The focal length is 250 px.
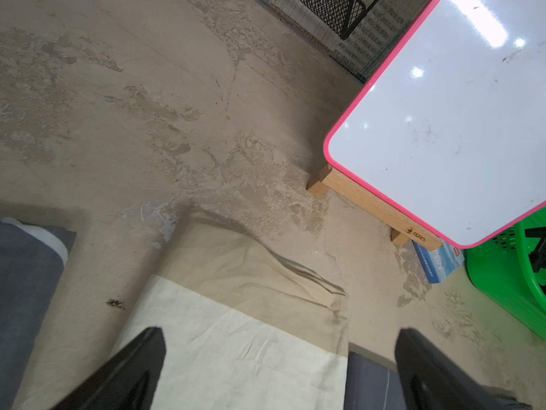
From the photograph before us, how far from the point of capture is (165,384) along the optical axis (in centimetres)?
18.8

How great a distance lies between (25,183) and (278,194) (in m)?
0.217

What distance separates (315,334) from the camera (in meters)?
0.253

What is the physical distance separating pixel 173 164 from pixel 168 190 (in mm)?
26

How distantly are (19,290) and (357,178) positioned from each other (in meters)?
0.291

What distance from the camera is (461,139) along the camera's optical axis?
24.4 centimetres

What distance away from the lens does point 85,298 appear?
0.187m

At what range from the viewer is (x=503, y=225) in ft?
1.013

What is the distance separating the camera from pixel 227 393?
0.209m

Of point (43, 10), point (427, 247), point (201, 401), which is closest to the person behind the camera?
point (201, 401)

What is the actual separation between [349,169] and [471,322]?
0.338 metres

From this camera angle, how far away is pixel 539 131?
22.9 cm

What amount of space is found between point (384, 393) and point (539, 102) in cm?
31.8

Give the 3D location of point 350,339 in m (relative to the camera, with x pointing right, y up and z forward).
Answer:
(0.089, -0.143, 0.278)

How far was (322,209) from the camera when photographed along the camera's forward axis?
314mm

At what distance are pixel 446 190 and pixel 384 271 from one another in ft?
0.410

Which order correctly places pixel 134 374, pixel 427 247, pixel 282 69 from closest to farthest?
1. pixel 134 374
2. pixel 427 247
3. pixel 282 69

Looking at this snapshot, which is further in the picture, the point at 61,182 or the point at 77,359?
the point at 61,182

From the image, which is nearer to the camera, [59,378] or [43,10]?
[59,378]

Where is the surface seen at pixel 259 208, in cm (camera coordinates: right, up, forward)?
(-1.5, -0.3, 27.8)

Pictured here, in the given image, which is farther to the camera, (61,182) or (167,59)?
(167,59)

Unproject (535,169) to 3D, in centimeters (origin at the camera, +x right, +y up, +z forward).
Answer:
(28.7, 3.6, 25.4)

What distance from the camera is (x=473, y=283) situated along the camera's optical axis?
1.351 ft
